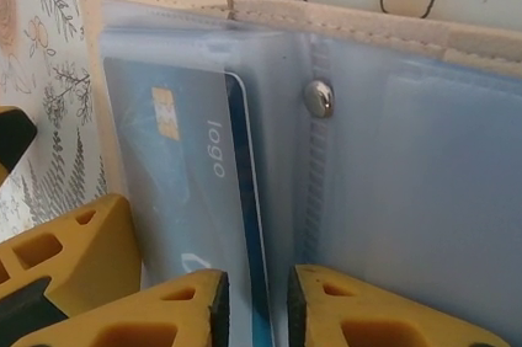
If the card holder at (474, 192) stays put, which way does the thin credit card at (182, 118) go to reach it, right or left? right
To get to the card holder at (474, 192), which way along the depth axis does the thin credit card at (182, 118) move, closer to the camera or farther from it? closer
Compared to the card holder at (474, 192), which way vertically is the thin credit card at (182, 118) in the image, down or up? up
